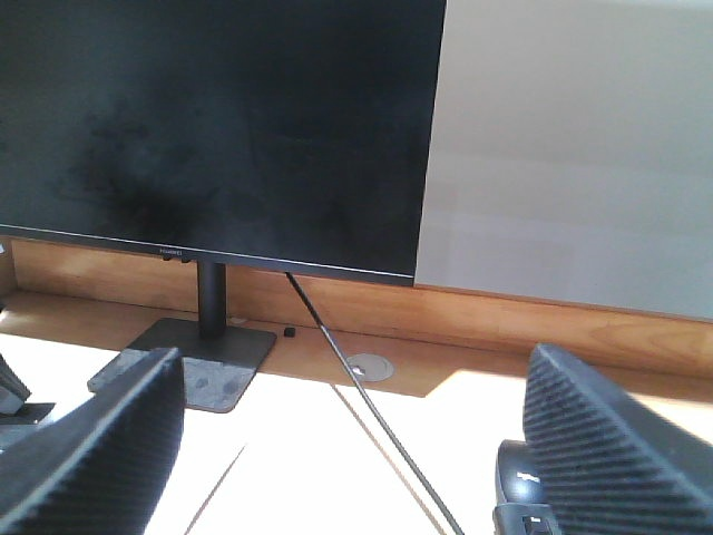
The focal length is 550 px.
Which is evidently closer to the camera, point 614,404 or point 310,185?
point 614,404

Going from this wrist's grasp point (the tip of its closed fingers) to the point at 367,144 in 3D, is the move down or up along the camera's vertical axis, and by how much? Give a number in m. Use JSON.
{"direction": "up", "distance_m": 0.135}

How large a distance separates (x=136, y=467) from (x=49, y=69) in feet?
1.955

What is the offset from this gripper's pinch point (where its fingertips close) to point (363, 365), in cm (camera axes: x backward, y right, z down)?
(-60.3, 1.2, 12.1)

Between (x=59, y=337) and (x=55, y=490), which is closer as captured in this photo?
(x=55, y=490)

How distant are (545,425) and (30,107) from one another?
25.23 inches

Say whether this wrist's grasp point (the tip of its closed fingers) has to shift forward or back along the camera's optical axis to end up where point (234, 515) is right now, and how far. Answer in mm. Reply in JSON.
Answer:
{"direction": "forward", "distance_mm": 356}

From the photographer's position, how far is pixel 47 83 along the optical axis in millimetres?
579

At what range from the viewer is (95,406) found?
0.293ft

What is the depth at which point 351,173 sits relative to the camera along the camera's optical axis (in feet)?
1.819

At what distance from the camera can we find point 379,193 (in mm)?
555

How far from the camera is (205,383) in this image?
2.124ft

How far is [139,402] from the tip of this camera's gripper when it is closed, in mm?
45

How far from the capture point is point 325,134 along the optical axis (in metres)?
0.548

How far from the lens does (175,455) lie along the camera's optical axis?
0.380 ft

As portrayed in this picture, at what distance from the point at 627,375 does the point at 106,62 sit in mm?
740

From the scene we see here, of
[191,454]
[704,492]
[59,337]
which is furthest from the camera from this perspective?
[59,337]

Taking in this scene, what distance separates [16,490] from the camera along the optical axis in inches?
2.57

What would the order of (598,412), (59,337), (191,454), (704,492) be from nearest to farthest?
(704,492)
(598,412)
(191,454)
(59,337)

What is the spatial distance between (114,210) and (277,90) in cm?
23.0

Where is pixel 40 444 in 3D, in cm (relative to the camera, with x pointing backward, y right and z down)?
(-7.8, -4.4, 2.7)

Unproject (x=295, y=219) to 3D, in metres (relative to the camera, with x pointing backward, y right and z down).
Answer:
(-0.578, -0.062, -0.033)

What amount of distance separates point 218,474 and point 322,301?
31.8 cm

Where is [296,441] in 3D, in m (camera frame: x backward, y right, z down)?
(-0.574, -0.060, 0.200)

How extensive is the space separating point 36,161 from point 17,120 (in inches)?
1.78

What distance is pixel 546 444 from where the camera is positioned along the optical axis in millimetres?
111

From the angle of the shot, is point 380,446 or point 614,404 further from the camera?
point 380,446
